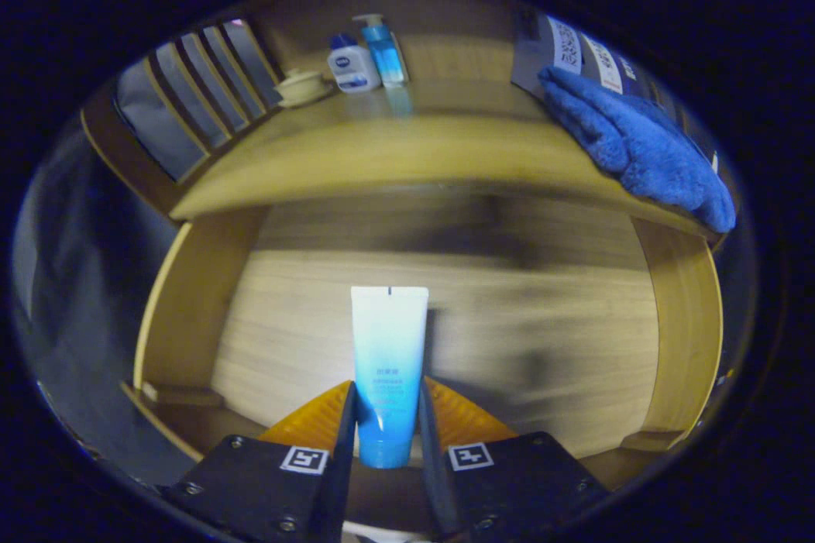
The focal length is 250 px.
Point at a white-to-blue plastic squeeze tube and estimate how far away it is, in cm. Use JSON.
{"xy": [387, 307], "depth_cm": 12.6}
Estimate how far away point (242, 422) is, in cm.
19.0
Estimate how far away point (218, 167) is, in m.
0.21
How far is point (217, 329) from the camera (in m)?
0.24
